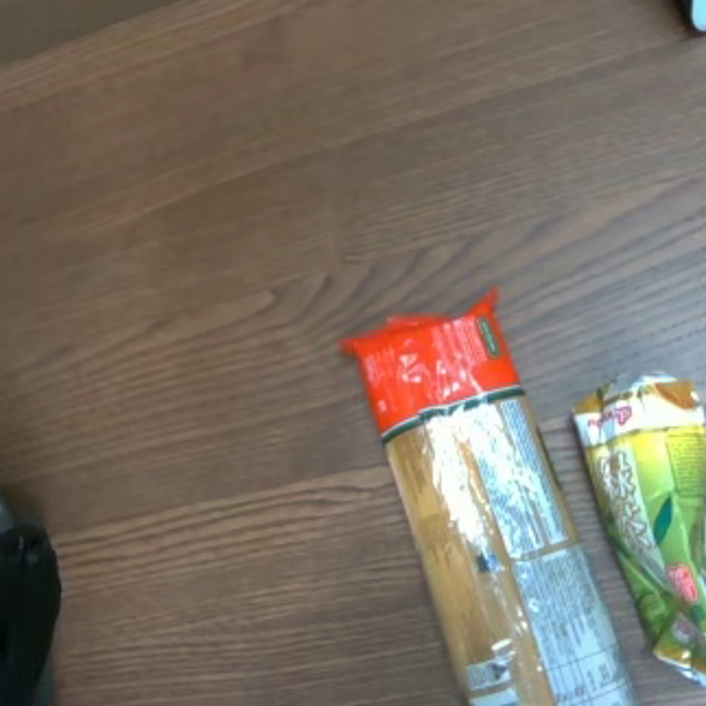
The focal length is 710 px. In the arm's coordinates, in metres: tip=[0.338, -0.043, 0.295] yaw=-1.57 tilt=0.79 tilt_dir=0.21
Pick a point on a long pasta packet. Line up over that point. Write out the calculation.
Long pasta packet: pixel (519, 608)
Spot straight below the gripper: (531, 550)
Gap right in the image ≈ -0.007 m
Gap up in the image ≈ -0.026 m
Image right, in the arm's axes = (cos(yaw), sin(yaw)) = (cos(-1.57), sin(-1.57)) = (0.001, -1.000)
Image up, in the arm's axes = (-sin(yaw), cos(yaw)) = (1.000, 0.001)
Move = gap right · image right + gap up · image up = -0.007 · (0.001, -1.000) + (-0.026) · (1.000, 0.001) = (-0.026, 0.007) m
New position = tip + move = (0.338, -0.043) + (-0.026, 0.007) = (0.312, -0.036) m
Length of the move = √((-0.026)² + 0.007²) = 0.027 m
Lined up before the move (within 0.02 m)? 0.027 ≥ 0.02, so no
